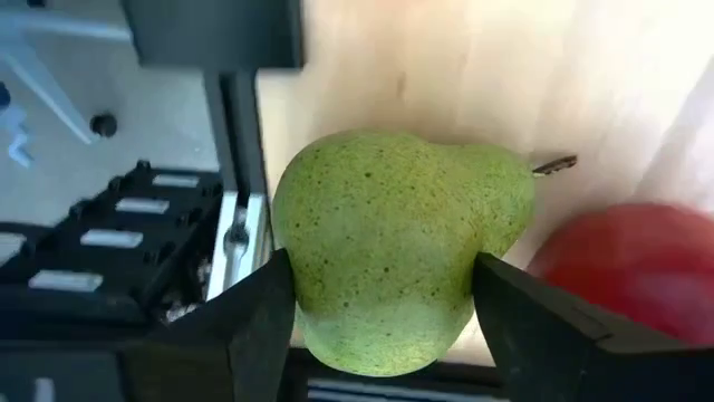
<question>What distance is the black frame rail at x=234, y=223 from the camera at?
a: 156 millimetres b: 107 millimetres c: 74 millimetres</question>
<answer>a: 156 millimetres</answer>
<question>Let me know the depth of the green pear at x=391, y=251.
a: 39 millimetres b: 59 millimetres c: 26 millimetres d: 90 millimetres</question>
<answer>d: 90 millimetres</answer>
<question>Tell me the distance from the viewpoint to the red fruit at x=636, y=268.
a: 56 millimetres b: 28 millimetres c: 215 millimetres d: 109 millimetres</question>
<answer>d: 109 millimetres</answer>
